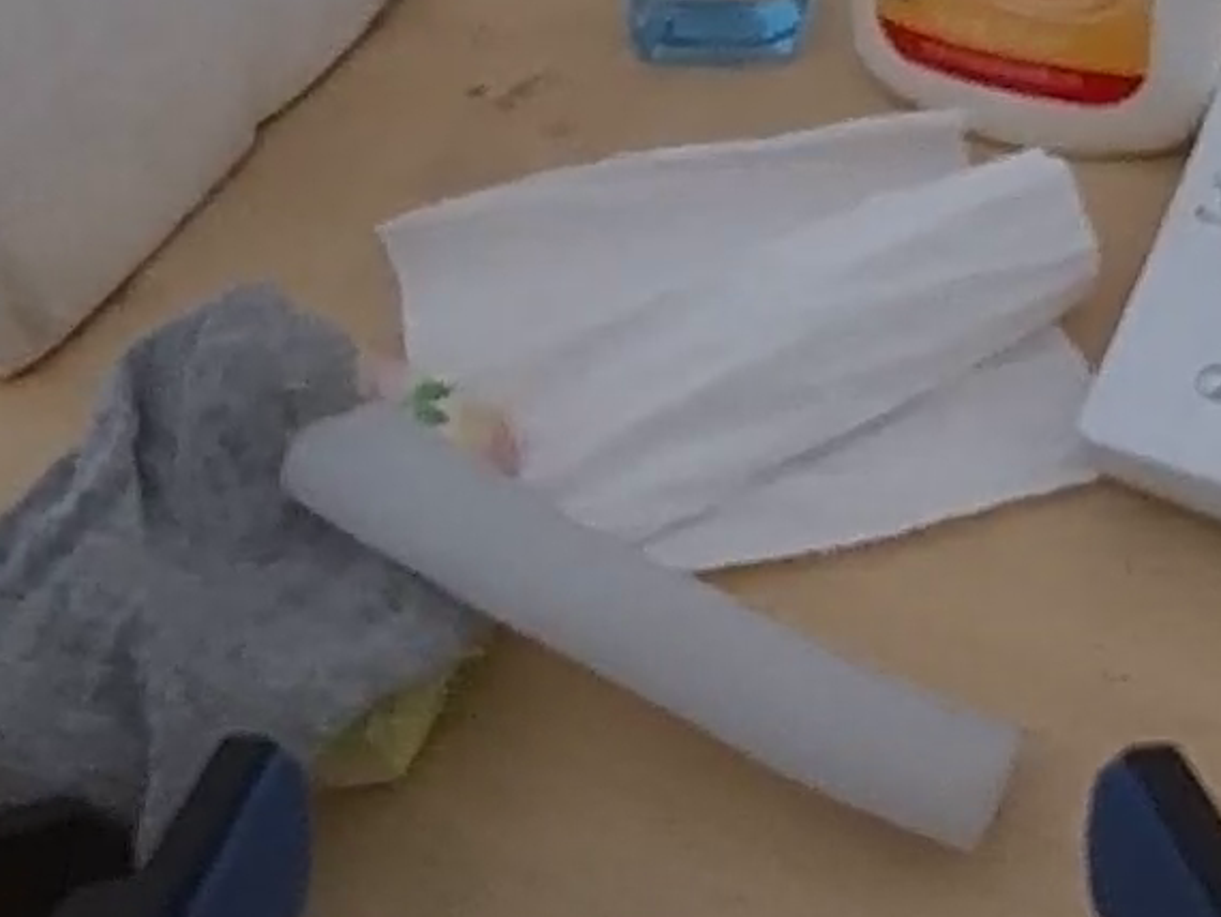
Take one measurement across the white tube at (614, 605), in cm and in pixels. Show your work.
Physical size ≈ 10.9 cm
Opposite edges: (293, 441), (997, 802)
Size in the image = √((997 − 293)² + (802 − 441)²) = 791 px
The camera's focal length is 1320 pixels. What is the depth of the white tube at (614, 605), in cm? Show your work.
Depth = focal length × physical size / size in the image = 1320 × 10.9 / 791 = 18.2 cm
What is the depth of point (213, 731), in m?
0.16
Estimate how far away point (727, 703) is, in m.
0.17
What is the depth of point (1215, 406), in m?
0.19
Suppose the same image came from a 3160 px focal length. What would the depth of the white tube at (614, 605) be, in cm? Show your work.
Depth = focal length × physical size / size in the image = 3160 × 10.9 / 791 = 43.5 cm
